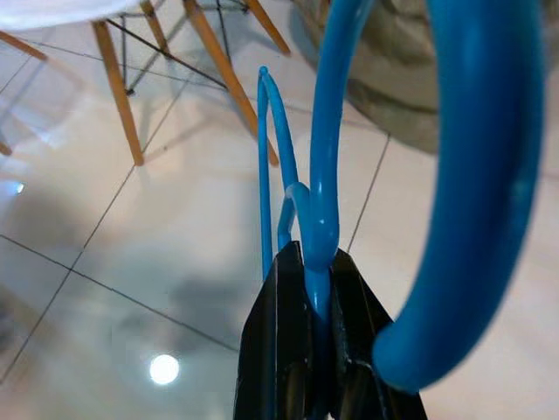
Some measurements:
Q1. Let me check the distance from the hook near (471, 174) to the point at (50, 214). Report lengths in mm.
A1. 1021 mm

Q2. Estimate the distance between the camera and the point at (15, 212). Report lengths in mm.
A2. 892 mm

Q3. what is distance of the point at (50, 214) to the camera
Report lengths in mm.
A3. 873 mm

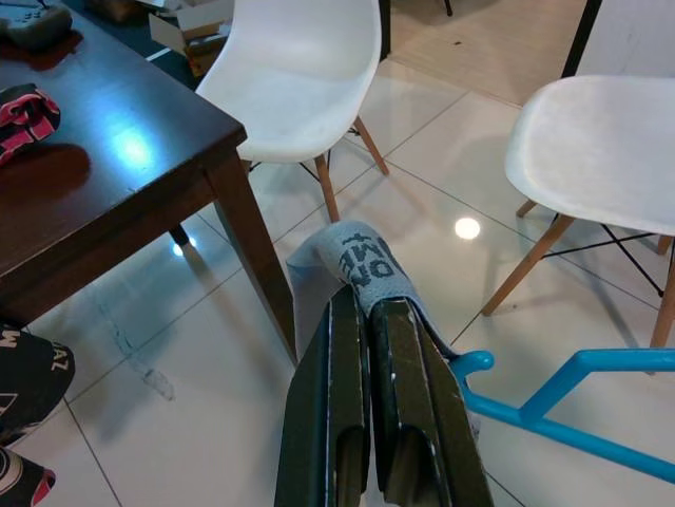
Q4. Let me check the distance from the cloth near (364, 265) to the point at (579, 274). Report lengths in mm.
A4. 1131 mm

Q5. Estimate the distance between the camera and the cloth near (364, 265). Report lengths in mm.
A5. 99 mm

Q6. what is distance of the point at (118, 201) to the camera
Report lengths in mm.
A6. 384 mm

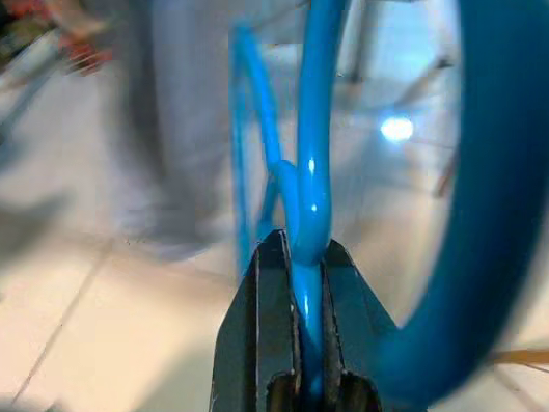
Q7. Let me check the distance from the point at (326, 126) to the hook near (307, 203). Report lengths in mm.
A7. 18 mm

Q8. Estimate the distance between the camera and the hook near (307, 203). Report lengths in mm.
A8. 78 mm

Q9. what is distance of the point at (531, 393) to the camera
Report lengths in mm.
A9. 782 mm

